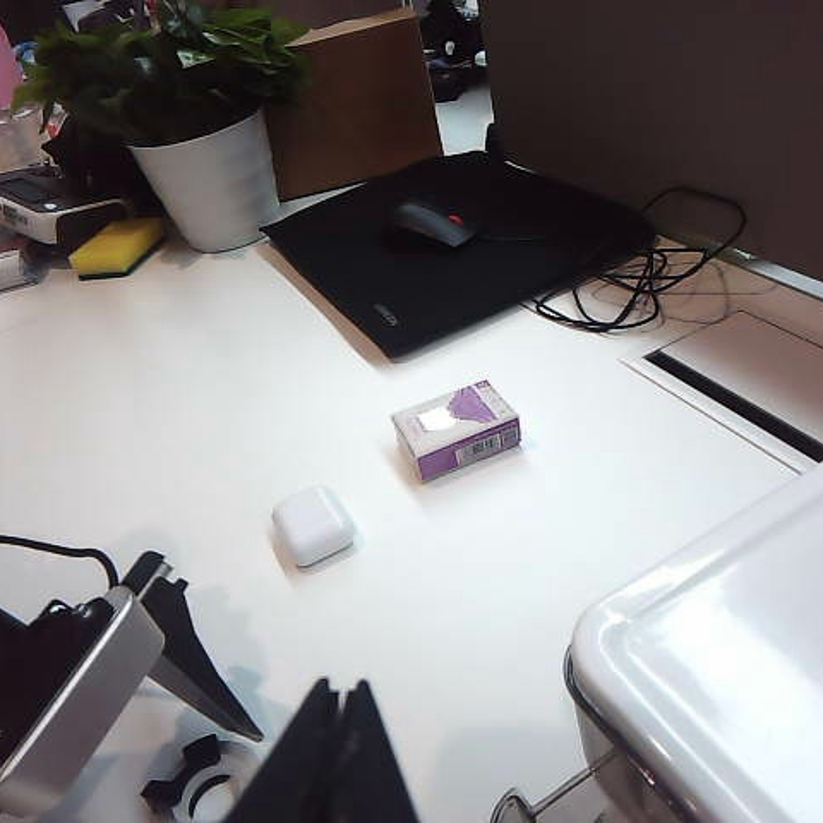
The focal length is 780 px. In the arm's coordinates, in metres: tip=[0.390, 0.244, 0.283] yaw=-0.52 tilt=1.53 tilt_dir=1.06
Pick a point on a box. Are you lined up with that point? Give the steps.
Box: pixel (463, 427)
Going straight down, the gripper lands: below the image
Error right in the image ≈ -0.003 m
Error up in the image ≈ 0.361 m
Image right, in the arm's axes = (cos(yaw), sin(yaw)) = (cos(-0.52), sin(-0.52)) = (0.868, -0.497)
Image up, in the arm's axes = (-sin(yaw), cos(yaw)) = (0.497, 0.868)
Move = error right * image right + error up * image up = -0.003 * (0.868, -0.497) + 0.361 * (0.497, 0.868) = (0.177, 0.315) m
New position = tip + move = (0.390, 0.244) + (0.177, 0.315) = (0.567, 0.559) m
Length of the move = sqrt(0.177^2 + 0.315^2) = 0.361 m
Lined up (within 0.02 m)? 0.361 >= 0.02, so no
